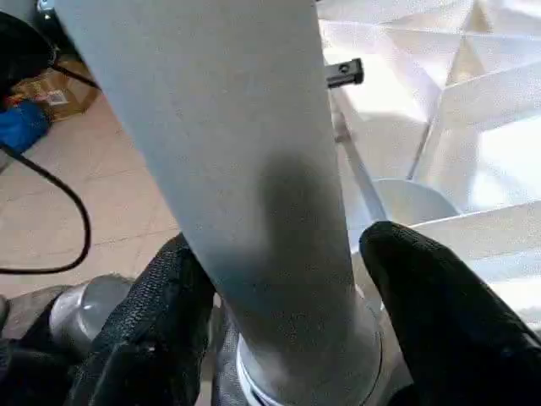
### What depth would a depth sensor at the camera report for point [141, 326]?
6.6 cm

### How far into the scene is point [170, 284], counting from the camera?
7.6 cm

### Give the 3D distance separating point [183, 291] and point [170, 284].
0.3 cm

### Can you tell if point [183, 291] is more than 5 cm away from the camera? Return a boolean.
true

